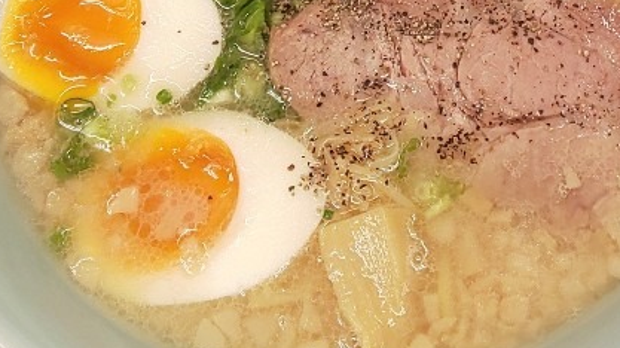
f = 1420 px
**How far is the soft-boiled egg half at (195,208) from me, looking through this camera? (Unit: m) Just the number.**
0.295

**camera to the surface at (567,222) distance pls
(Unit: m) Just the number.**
0.295

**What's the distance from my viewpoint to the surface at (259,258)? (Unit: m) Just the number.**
0.294

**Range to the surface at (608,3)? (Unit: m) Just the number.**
0.312

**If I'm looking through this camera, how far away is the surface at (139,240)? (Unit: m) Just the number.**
0.294

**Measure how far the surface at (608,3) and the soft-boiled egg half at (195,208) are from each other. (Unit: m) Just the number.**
0.099

